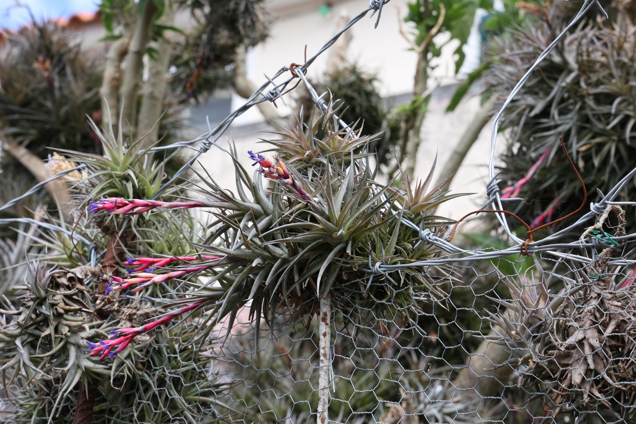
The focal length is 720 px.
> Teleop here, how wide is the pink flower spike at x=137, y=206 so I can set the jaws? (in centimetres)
1.3 centimetres
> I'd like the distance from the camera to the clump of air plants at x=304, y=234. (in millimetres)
622 millimetres
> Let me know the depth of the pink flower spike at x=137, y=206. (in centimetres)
67.0 centimetres
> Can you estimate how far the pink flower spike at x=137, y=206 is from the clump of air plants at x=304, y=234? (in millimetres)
165 millimetres
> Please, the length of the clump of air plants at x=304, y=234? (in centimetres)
32.4 centimetres
